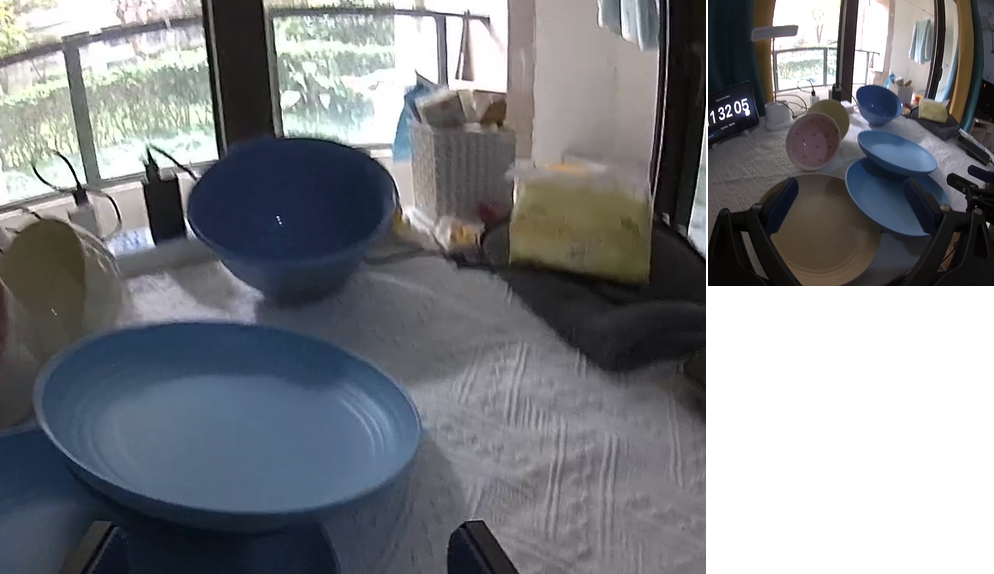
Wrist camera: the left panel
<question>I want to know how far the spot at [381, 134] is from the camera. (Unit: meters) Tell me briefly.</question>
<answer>The spot at [381, 134] sits 2.29 m from the camera.</answer>
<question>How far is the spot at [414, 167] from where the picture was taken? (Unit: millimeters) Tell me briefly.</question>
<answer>The camera sees the spot at [414, 167] at a depth of 605 mm.</answer>
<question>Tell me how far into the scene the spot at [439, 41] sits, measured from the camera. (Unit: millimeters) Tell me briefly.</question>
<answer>The spot at [439, 41] sits 2164 mm from the camera.</answer>
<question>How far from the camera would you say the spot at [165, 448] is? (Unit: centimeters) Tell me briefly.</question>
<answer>Measured from the camera, the spot at [165, 448] is 25 cm away.</answer>
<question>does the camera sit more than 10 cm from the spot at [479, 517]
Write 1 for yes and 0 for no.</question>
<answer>1</answer>
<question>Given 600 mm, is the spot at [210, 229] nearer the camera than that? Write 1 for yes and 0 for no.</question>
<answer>1</answer>
